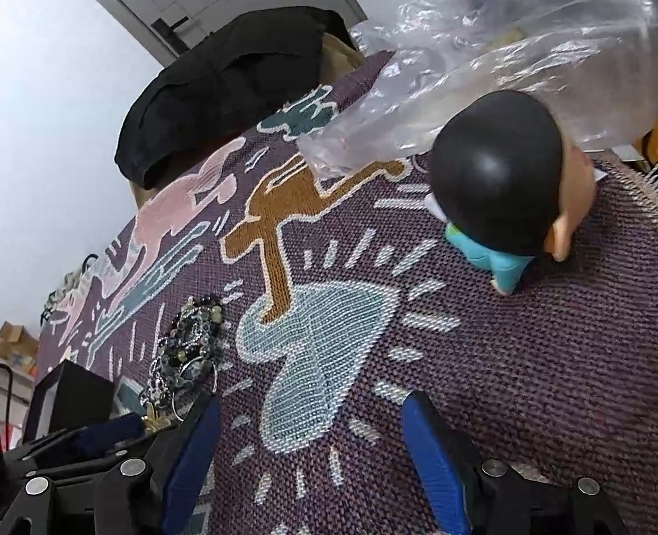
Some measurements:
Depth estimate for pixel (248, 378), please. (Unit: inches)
8.0
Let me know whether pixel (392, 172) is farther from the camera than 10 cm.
Yes.
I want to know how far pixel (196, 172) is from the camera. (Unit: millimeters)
428
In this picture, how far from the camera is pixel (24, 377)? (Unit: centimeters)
185.4
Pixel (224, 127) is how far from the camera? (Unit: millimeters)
590
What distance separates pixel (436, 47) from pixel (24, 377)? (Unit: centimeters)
310.0
